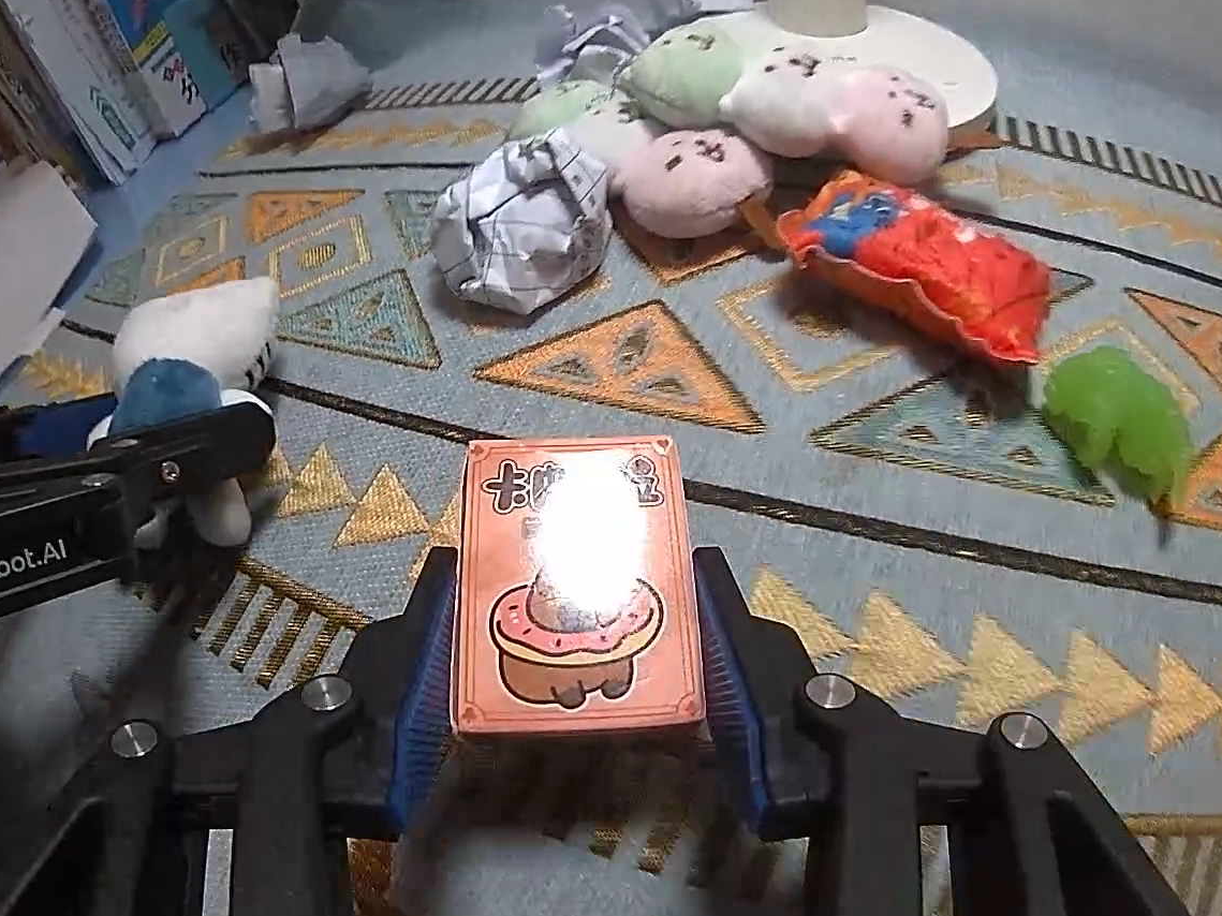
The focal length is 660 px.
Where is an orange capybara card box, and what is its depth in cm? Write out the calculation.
Location: (575, 626)
Edges: (459, 589), (693, 583)
Apparent size = sqrt((693 - 459)^2 + (589 - 583)^2) = 234 px
Physical size ≈ 4.1 cm
Distance from the camera = focal length * physical size / apparent size = 660 * 4.1 / 234 = 11.6 cm
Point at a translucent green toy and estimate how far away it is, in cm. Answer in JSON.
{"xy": [1106, 403], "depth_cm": 12.7}
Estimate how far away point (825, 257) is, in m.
0.17
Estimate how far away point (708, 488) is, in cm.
16.2
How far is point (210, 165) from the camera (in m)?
0.37
